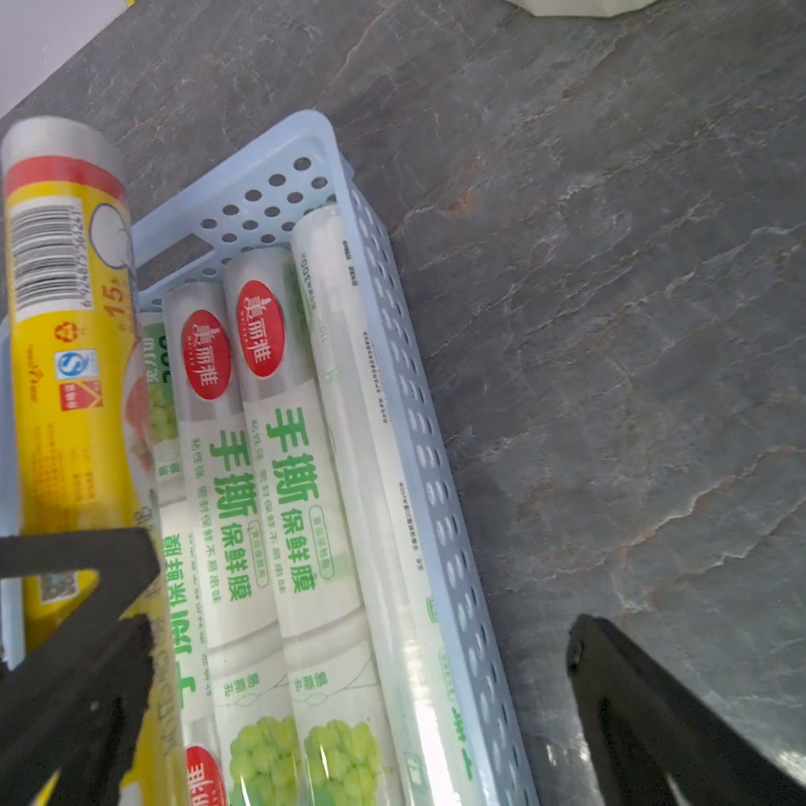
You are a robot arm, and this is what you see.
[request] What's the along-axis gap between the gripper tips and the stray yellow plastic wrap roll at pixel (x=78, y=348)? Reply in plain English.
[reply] Depth-wise, along the approach, the stray yellow plastic wrap roll at pixel (x=78, y=348) lies in front of the fingers by 2.5 inches.
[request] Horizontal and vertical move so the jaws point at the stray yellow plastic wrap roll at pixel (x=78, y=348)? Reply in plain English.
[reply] Lining up the fingers on the stray yellow plastic wrap roll at pixel (x=78, y=348) means moving them 3.3 inches to the left and 1.5 inches up.
